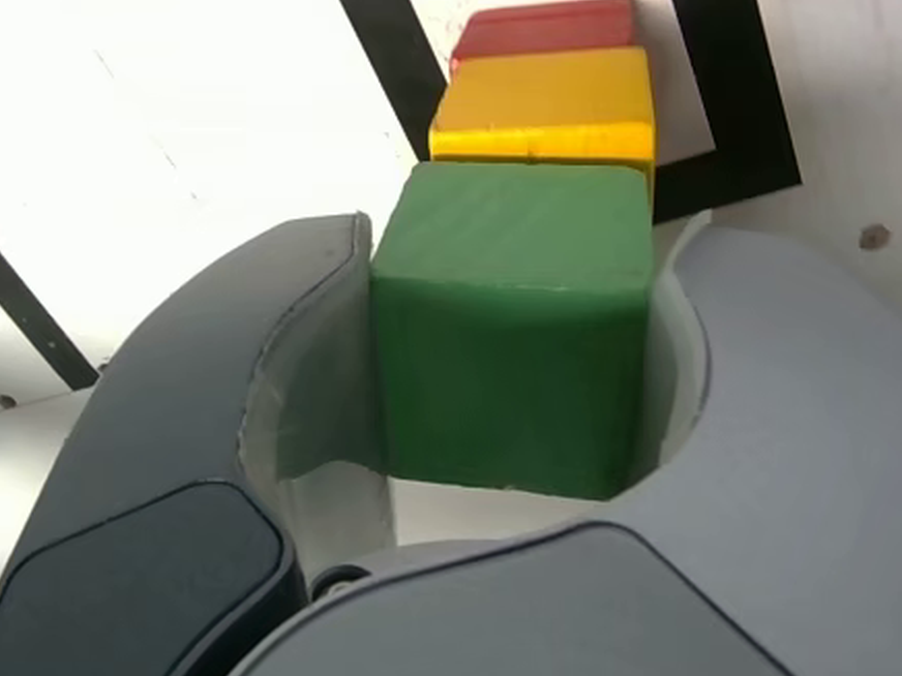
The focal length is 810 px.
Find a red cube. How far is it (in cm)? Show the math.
Pixel: (549, 27)
Opposite edges: (458, 41), (637, 16)
Apparent span = √((637 − 458)² + (41 − 16)²) = 181 px
True span ≈ 4.2 cm
Depth = focal length × true span / apparent span = 810 × 4.2 / 181 = 18.8 cm
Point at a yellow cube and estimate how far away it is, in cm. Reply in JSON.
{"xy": [545, 110], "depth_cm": 15.1}
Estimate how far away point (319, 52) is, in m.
0.230
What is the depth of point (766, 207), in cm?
22.4
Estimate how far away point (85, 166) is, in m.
0.274
